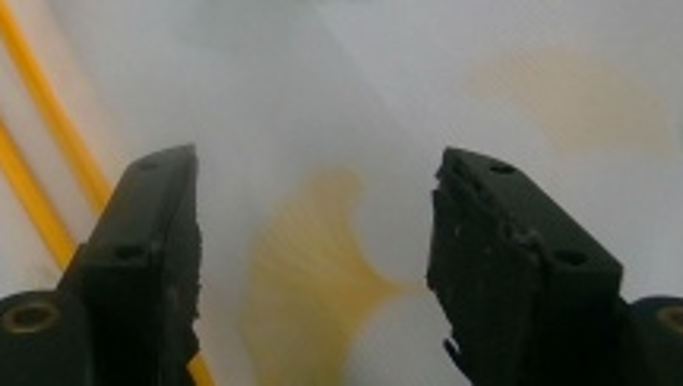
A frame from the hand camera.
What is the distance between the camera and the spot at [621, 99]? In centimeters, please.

19.4 centimeters.

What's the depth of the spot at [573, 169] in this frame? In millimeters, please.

184 millimeters.

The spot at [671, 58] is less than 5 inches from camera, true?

No.

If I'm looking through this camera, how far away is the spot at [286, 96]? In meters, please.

0.175 meters.

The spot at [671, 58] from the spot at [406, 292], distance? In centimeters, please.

10.4 centimeters.

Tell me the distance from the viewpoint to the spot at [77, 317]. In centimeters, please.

6.6 centimeters.

